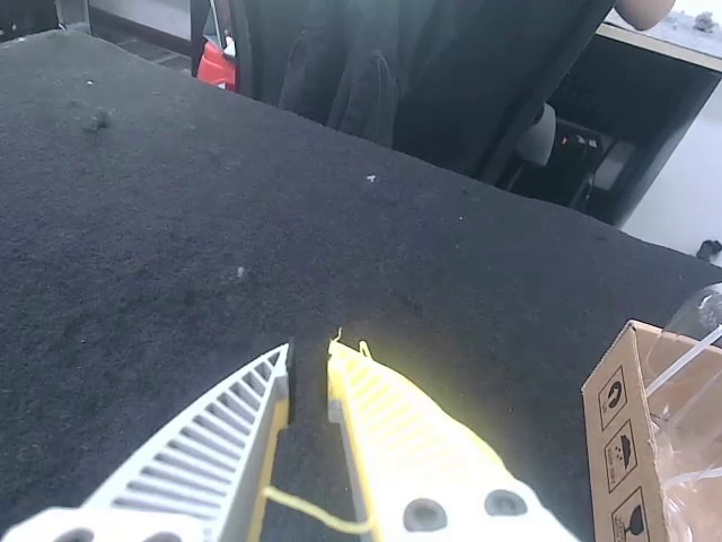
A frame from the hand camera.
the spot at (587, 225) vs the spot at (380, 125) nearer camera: spot at (587, 225)
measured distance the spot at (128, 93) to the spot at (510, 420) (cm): 45.7
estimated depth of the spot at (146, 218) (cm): 36.8
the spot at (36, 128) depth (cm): 43.2
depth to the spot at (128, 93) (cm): 50.9
